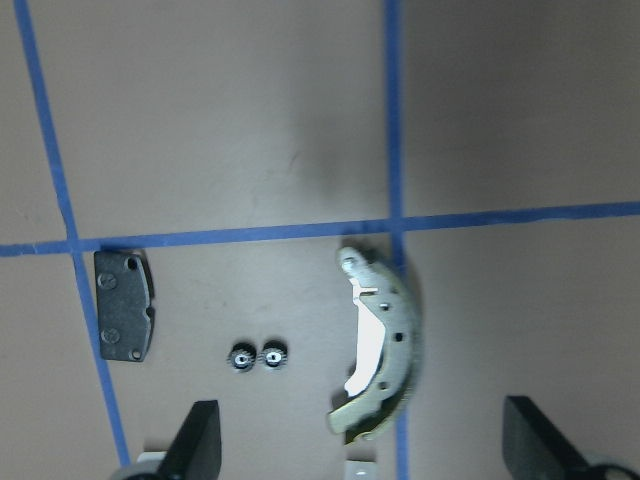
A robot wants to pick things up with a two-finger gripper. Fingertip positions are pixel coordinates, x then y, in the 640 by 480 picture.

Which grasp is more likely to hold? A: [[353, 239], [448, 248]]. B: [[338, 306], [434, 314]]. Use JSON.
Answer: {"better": "B", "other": "finger_hits_object"}

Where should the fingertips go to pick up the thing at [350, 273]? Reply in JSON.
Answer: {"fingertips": [[343, 338], [432, 345]]}

